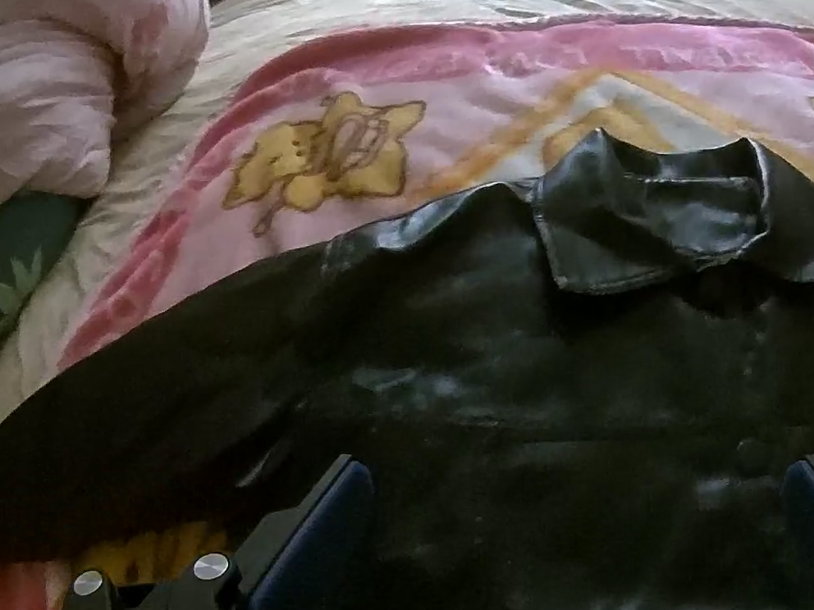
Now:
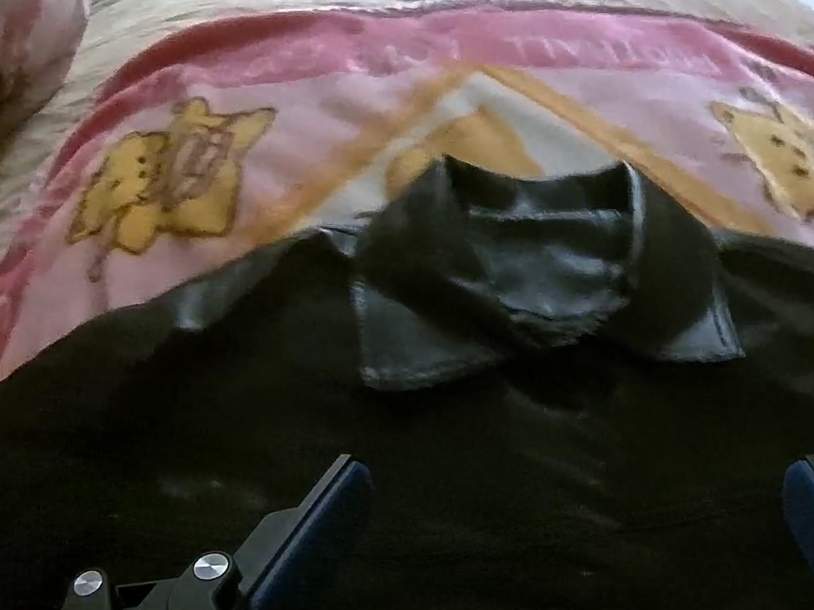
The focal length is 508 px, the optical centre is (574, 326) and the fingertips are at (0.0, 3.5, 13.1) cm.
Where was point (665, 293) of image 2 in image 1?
[792, 230]
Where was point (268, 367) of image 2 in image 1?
[459, 283]
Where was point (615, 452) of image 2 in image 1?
[761, 350]
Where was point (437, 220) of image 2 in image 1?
[605, 171]
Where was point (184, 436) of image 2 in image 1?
[378, 338]
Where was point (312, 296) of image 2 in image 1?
[498, 230]
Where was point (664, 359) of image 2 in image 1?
[796, 280]
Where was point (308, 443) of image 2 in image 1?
[501, 341]
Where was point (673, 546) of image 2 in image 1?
out of view
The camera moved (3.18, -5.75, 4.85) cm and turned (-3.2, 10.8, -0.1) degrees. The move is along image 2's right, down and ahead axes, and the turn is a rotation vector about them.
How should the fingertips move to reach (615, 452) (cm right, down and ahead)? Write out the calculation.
In image 1: (761, 350)
Lens distortion: small
Without the rotation = (761, 350) rotated by (3.2, -10.8, 0.1) degrees = (658, 321)
Parallax in y = 321 - 452 = -131 px
Pixels from centre = 321 - 326 = -5 px
Depth = (focal length * move down - pixels from centre * move ahead) / parallax = (508 * (-5.75) - (-5) * 4.85) / (-131) = (-2921 - (-24.25)) / (-131) = -2896.75 / (-131) = 22.1 cm
Right of the camera = (x - centre x) * depth / focal length = (615 - 574) * 22.1 / 508 = 1.8 cm
Down from the camera = (y - centre y) * depth / focal length = (452 - 326) * 22.1 / 508 = 5.5 cm
From the fingertips = (right, down, depth) - fingertips = (1.8, 5.5, 22.1) - (0.0, 3.5, 13.1) = (1.8, 2.0, 9.0) cm
Would the fingertips close on that exact spot? no
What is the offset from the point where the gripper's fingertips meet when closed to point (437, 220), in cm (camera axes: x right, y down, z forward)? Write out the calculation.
In image 1: (605, 171)
Lens distortion: small
Without the rotation = (605, 171) rotated by (3.2, -10.8, 0.1) degrees = (509, 138)
Parallax in y = 138 - 220 = -82 px
Pixels from centre = 138 - 326 = -188 px
Depth = (focal length * move down - pixels from centre * move ahead) / parallax = (508 * (-5.75) - (-188) * 4.85) / (-82) = (-2921 - (-911.8)) / (-82) = -2009.2 / (-82) = 24.5 cm
Right of the camera: about -6.9 cm
Down from the camera: about -5.3 cm
From the fingertips = (right, down, depth) - fingertips = (-6.9, -5.3, 24.5) - (0.0, 3.5, 13.1) = (-6.9, -8.8, 11.4) cm
Would the fingertips close on that exact spot? no
